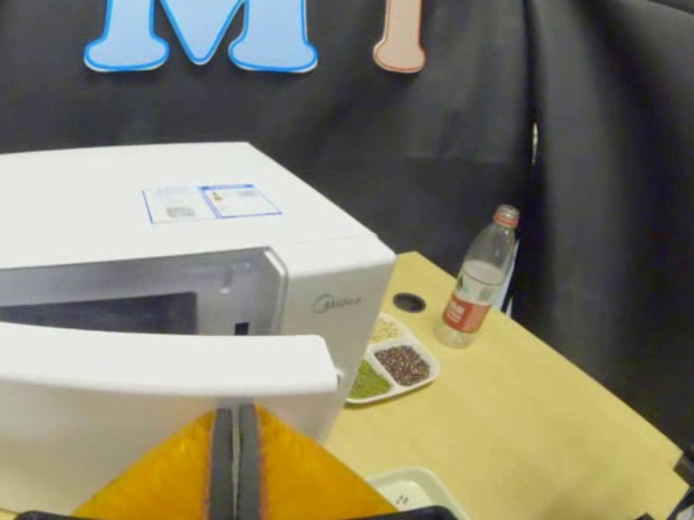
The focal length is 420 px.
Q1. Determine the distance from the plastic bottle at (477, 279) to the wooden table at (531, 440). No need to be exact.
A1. 263mm.

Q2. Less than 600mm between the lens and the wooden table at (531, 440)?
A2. Yep.

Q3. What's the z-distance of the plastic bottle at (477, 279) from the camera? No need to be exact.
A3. 563mm.

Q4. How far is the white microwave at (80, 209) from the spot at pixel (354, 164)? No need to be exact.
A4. 596mm.

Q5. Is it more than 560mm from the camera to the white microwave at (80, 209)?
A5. Nope.

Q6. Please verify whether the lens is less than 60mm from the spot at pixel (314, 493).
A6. Nope.

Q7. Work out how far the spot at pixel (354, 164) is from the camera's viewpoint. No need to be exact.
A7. 772mm.

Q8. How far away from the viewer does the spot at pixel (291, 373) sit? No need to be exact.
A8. 140mm.

